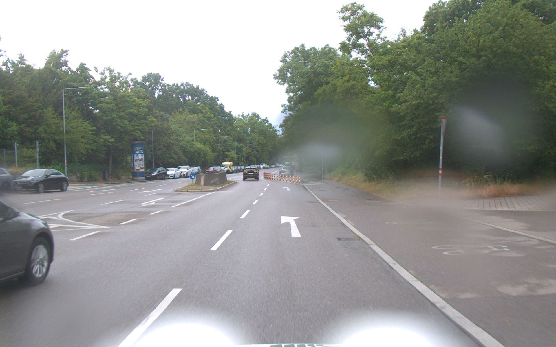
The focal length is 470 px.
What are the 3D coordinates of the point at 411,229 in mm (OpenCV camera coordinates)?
(3182, 1376, 11530)

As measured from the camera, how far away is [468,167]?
23601mm

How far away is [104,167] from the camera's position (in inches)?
1988

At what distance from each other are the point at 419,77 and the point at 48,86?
1465 inches

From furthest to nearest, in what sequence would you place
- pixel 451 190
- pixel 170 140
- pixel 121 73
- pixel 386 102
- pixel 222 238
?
pixel 170 140 → pixel 121 73 → pixel 386 102 → pixel 451 190 → pixel 222 238

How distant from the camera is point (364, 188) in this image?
1202 inches

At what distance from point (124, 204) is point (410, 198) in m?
13.0

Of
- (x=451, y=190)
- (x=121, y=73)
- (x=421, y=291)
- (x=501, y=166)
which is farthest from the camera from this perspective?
(x=121, y=73)

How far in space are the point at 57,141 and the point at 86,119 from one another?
27.5ft

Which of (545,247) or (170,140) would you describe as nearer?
(545,247)

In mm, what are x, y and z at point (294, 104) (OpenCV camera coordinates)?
(1958, -10701, 79701)

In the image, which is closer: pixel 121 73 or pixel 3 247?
pixel 3 247

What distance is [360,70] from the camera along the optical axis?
2594 cm

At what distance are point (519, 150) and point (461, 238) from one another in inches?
735

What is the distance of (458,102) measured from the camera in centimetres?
2018

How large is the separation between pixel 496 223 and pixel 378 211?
522 cm

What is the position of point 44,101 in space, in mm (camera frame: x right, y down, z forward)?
(-22557, -6252, 44289)

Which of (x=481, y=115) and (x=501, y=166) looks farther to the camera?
(x=501, y=166)

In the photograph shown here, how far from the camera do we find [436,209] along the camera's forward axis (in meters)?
15.8

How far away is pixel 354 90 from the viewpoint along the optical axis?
26.3 meters

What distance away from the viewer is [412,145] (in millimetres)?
26531

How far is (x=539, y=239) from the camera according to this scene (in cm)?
919

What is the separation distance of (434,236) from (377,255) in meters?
2.21
